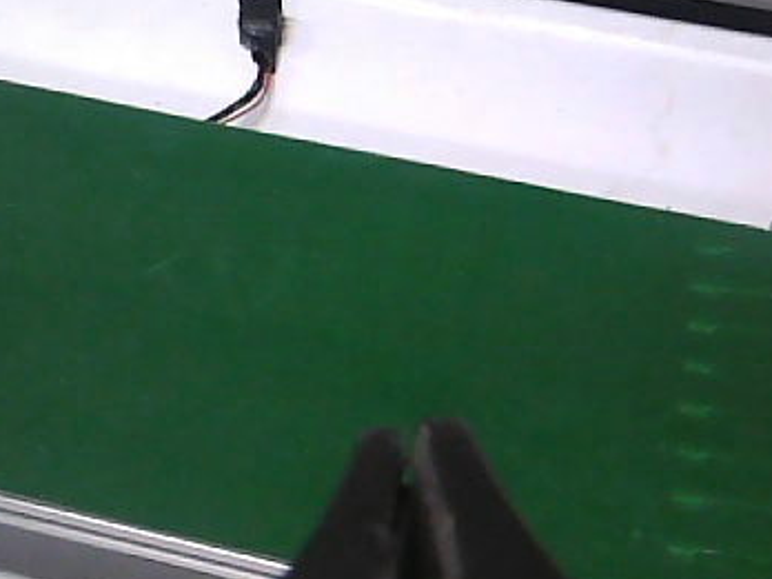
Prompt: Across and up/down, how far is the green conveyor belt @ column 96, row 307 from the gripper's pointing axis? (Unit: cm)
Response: 10.3 left; 7.8 down

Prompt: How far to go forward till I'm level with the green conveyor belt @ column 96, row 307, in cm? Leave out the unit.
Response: 21.5

